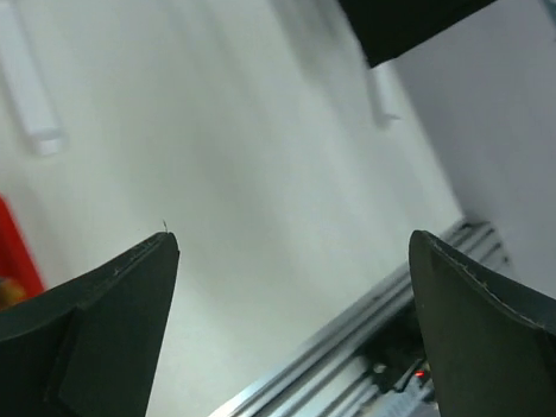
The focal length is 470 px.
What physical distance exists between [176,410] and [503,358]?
1.479 feet

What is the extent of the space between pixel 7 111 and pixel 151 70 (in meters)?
0.164

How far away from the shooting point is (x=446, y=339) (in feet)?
0.362

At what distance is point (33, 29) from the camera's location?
47.6cm

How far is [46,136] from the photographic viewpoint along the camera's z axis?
44.1cm

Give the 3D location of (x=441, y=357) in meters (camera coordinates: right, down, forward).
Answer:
(0.040, 0.037, 0.115)

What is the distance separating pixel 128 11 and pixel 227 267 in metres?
0.326

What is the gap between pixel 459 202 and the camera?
85.5 cm

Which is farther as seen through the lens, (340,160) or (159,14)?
(340,160)

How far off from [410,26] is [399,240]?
1.032ft

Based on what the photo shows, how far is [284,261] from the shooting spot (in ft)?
1.918

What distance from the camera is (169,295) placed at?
0.462ft

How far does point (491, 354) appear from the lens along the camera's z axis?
0.278ft

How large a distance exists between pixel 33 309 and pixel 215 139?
493 millimetres

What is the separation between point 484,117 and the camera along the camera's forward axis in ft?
2.583

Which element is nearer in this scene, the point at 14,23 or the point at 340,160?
the point at 14,23

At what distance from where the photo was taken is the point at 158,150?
523mm

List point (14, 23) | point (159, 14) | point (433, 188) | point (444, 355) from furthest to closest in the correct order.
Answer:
point (433, 188) > point (159, 14) > point (14, 23) > point (444, 355)

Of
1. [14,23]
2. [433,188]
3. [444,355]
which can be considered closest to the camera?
[444,355]

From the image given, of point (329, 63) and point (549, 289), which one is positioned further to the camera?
point (549, 289)

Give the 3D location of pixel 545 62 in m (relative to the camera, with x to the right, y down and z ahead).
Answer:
(0.411, -0.224, 0.687)

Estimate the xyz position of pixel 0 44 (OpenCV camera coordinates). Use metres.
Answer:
(-0.265, -0.157, 0.437)

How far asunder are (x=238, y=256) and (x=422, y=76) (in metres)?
0.522
